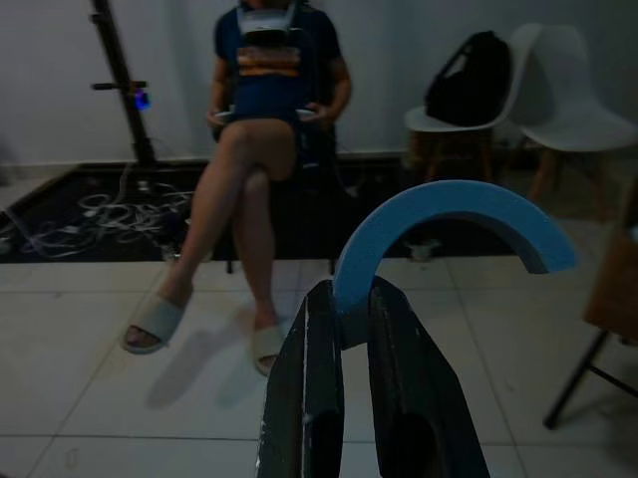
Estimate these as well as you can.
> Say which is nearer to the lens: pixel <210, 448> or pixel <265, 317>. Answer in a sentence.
Looking at pixel <210, 448> and pixel <265, 317>, what sits nearer the lens is pixel <210, 448>.
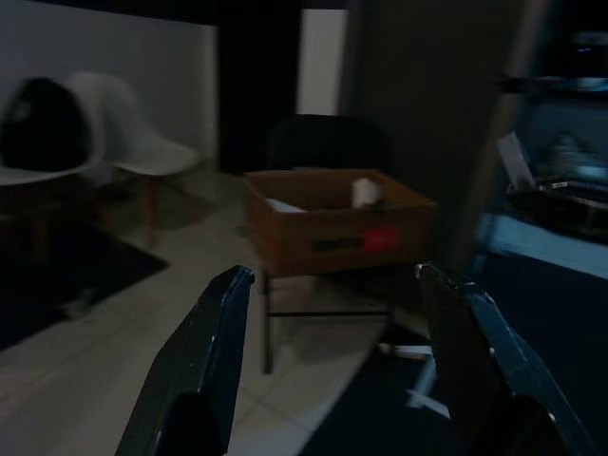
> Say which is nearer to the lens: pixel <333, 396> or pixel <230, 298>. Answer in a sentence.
Looking at pixel <333, 396> and pixel <230, 298>, what sits nearer the lens is pixel <230, 298>.
